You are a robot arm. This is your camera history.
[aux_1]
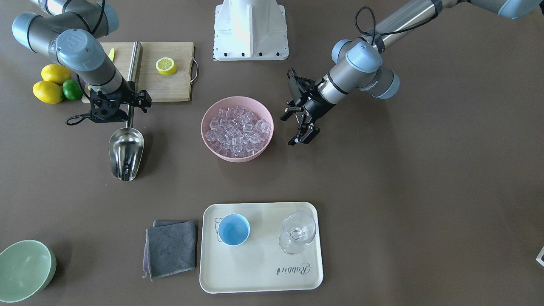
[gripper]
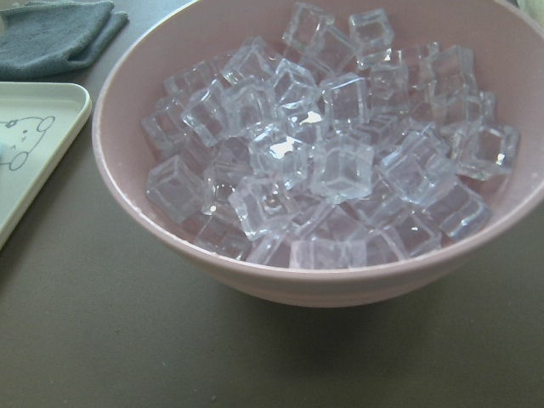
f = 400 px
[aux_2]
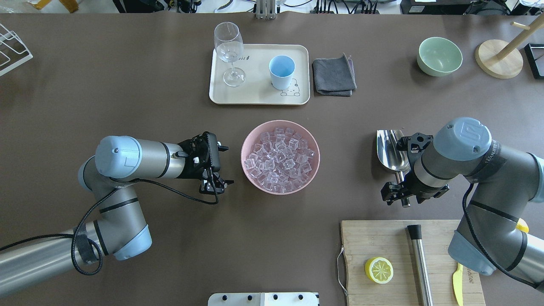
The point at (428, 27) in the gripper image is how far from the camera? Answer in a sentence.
The distance between the lens and the point at (428, 27) in the gripper image is 8.7 in.
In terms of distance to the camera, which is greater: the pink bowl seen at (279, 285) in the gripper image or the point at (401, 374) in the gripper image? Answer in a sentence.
Given the pink bowl seen at (279, 285) in the gripper image and the point at (401, 374) in the gripper image, the farther one from the lens is the point at (401, 374) in the gripper image.
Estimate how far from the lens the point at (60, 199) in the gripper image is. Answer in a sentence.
Measured from the camera, the point at (60, 199) in the gripper image is 10.9 in away.
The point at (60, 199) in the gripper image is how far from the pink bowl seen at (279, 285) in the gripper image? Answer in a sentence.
The real-world distance between the pink bowl seen at (279, 285) in the gripper image and the point at (60, 199) in the gripper image is approximately 8.5 in.
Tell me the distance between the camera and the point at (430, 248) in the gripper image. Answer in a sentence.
The depth at the point at (430, 248) in the gripper image is 6.3 in.
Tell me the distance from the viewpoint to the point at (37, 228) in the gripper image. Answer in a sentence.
As far as I can tell, the point at (37, 228) in the gripper image is 10.4 in from the camera.
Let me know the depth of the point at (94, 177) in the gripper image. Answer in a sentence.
The point at (94, 177) in the gripper image appears at a camera distance of 11.3 in.
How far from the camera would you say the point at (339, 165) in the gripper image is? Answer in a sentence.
The point at (339, 165) in the gripper image lies at roughly 7.0 in from the camera.
